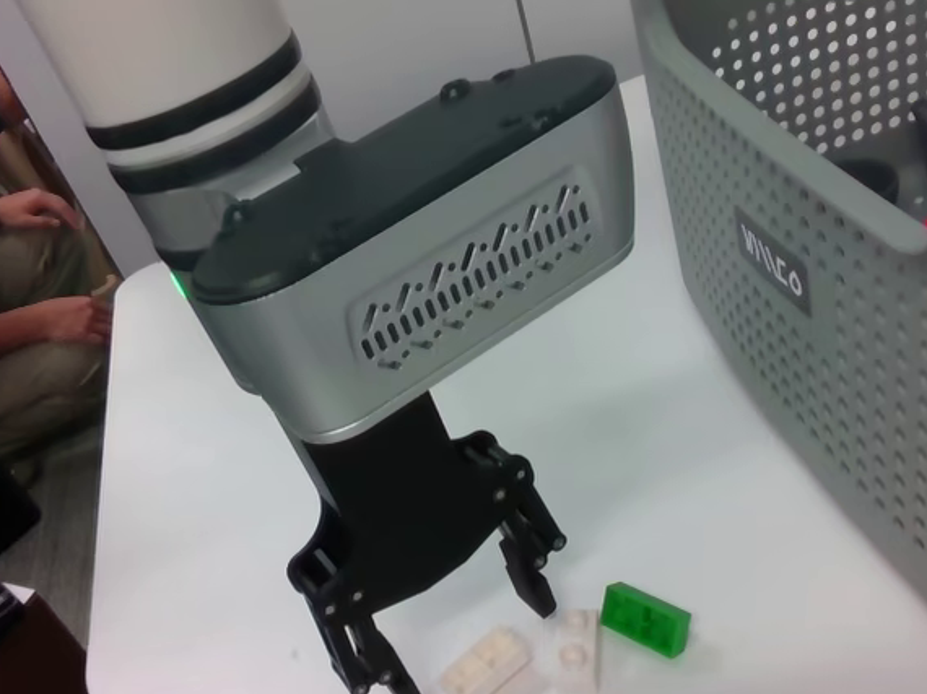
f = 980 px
Report the longest visible dimension of the green block. No need to be exact. -> Roughly 3 centimeters.
Tell me the distance from the viewpoint to the green block. No need to be exact. -> I'd say 36 centimeters.
